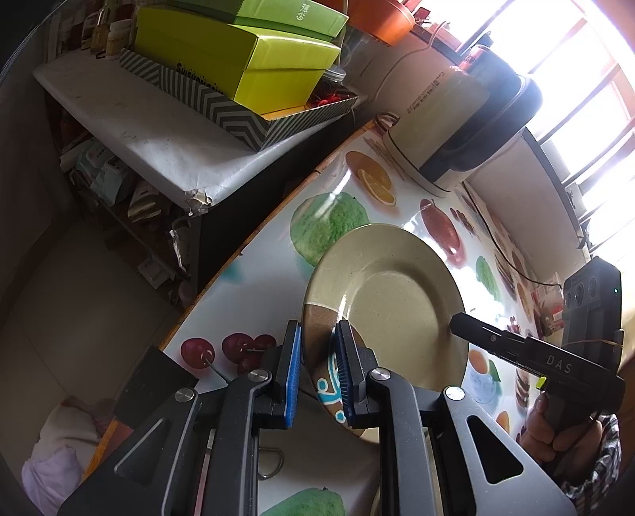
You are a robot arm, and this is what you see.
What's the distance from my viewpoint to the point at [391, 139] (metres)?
0.316
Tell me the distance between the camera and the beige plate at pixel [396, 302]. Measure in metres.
0.158
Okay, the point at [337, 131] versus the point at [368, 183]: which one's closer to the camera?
point at [368, 183]
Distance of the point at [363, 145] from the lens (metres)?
0.292
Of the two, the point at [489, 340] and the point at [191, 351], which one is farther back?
point at [489, 340]
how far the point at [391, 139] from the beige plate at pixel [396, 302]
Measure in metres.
0.272
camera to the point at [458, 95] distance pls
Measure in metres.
0.211
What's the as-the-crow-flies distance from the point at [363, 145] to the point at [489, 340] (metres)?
0.271
